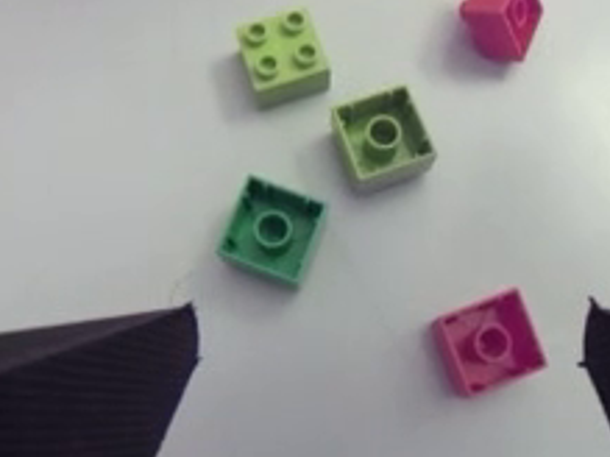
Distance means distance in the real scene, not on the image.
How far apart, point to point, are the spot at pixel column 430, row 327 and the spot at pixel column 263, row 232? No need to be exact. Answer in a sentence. That's roughly 3 inches.
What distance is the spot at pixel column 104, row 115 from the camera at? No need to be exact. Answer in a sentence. It's about 10 inches away.
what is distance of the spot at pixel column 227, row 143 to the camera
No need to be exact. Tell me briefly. Somewhere near 10 inches.
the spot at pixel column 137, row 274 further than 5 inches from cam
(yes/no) Yes.
